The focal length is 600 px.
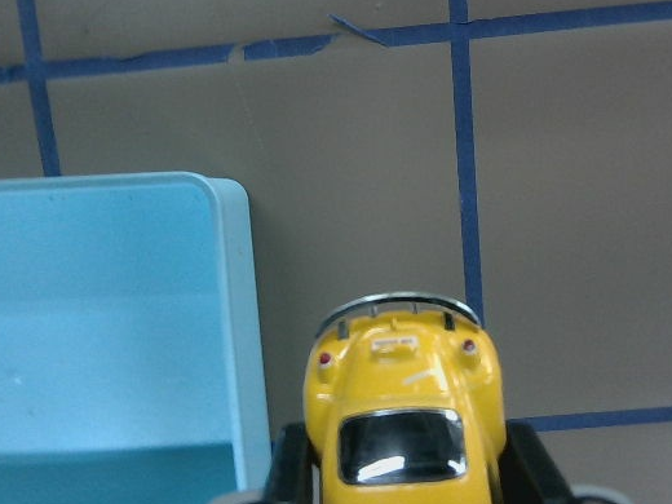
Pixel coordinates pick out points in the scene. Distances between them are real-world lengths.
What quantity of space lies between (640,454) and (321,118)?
281 millimetres

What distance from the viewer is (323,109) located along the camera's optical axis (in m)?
0.34

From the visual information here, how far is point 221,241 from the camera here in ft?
0.82

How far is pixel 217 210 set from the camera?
0.819 feet

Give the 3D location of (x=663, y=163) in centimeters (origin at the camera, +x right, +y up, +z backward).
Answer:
(18.5, 5.0, -32.7)

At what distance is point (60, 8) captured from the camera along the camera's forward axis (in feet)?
1.10

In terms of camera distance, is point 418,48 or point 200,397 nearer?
point 418,48

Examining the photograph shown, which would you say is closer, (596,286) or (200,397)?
(596,286)

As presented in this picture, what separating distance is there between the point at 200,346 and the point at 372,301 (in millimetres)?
218

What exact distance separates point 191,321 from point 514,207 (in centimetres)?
20.2

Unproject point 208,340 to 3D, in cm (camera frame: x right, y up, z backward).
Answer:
(-7.6, -5.3, -36.4)

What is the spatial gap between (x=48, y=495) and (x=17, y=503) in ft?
0.07

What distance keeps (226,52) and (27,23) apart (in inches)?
4.45

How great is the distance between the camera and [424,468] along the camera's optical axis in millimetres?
129

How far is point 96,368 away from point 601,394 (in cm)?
30.7

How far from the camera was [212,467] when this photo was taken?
1.246 ft

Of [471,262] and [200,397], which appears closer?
[471,262]

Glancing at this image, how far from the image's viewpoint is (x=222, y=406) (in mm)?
372

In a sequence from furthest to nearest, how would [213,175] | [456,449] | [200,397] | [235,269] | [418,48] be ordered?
[200,397] → [213,175] → [418,48] → [235,269] → [456,449]

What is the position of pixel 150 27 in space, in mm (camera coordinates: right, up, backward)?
(-103, 125, -335)

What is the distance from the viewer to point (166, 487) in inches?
15.13

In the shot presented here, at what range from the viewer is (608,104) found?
0.32m

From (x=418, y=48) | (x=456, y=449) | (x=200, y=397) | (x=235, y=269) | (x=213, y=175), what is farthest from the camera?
(x=200, y=397)
